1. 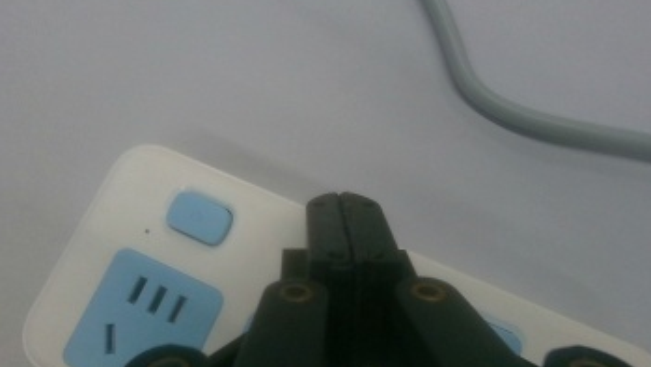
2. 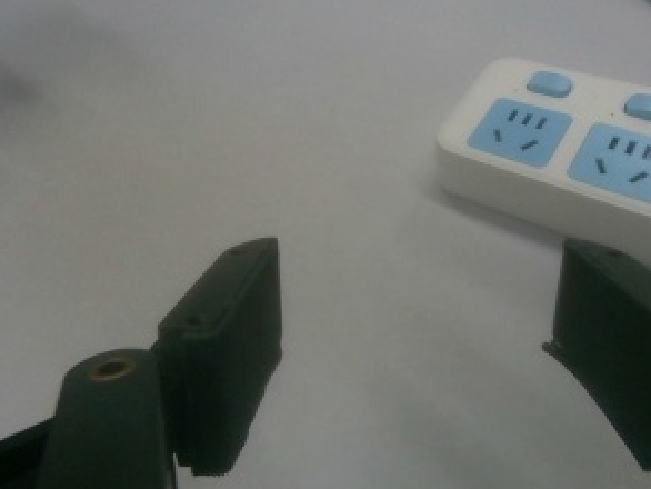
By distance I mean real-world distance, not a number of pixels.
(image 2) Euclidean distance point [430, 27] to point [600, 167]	6.7in
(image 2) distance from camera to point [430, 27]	11.7in
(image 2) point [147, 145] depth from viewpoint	11.3in
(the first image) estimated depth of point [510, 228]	5.8in
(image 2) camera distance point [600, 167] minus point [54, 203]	-4.0in
